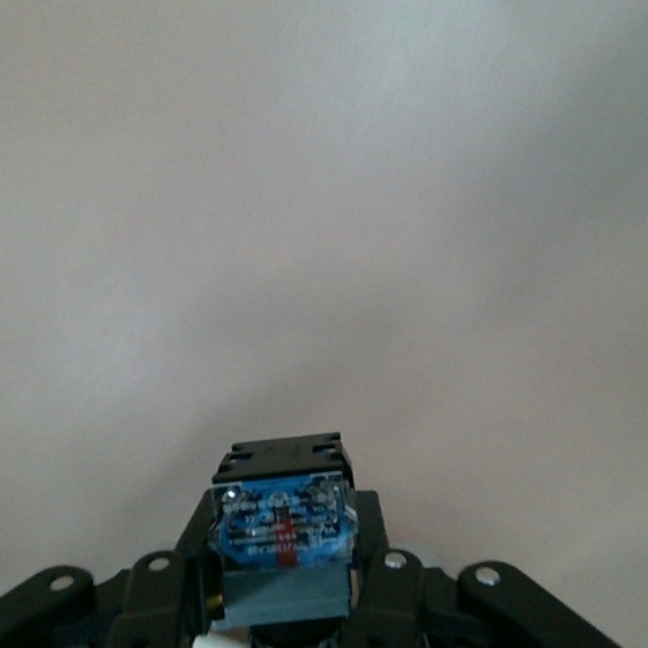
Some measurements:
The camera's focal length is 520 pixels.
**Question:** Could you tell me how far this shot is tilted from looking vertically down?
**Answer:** 14 deg

